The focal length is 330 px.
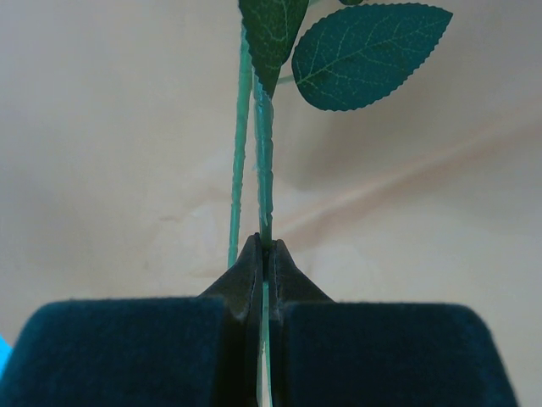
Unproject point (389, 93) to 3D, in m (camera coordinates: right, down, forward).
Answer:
(0.045, -0.042, 0.128)

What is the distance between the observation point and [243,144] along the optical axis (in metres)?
0.169

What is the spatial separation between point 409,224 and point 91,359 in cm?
15.7

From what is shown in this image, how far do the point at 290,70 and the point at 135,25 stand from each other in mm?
81

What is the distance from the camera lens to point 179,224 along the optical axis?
20.2 cm

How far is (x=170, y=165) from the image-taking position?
18.7 cm

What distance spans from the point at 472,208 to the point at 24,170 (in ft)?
0.877

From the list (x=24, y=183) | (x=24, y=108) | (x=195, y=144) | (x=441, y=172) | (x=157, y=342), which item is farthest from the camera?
(x=24, y=183)

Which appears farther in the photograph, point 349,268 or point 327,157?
point 349,268

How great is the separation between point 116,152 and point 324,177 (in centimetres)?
12.1

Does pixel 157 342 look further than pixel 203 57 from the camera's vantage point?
No

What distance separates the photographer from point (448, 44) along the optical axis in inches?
5.12

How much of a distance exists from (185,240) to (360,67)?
0.459 ft

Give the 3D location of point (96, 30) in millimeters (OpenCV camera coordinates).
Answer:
(-90, -87, 167)

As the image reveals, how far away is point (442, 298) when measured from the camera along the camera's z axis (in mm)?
174

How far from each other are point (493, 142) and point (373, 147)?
0.049 m

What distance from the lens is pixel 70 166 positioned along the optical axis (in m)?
0.207

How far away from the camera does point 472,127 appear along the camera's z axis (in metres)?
0.139

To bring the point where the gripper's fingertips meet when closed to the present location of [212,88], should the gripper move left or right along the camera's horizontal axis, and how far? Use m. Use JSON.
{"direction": "left", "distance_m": 0.028}

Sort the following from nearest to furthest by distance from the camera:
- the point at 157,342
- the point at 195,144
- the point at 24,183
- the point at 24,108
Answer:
1. the point at 157,342
2. the point at 195,144
3. the point at 24,108
4. the point at 24,183

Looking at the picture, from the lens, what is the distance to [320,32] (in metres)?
0.122

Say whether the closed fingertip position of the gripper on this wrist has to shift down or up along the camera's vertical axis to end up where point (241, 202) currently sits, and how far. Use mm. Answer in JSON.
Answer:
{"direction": "up", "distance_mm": 19}

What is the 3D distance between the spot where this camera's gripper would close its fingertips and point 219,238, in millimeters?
57

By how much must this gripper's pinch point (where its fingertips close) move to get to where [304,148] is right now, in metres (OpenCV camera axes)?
(0.017, -0.045, 0.013)

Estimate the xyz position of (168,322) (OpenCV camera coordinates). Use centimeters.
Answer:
(-1.0, 1.2, 3.3)

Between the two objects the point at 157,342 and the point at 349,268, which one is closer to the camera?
the point at 157,342

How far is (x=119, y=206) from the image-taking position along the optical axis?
0.209m
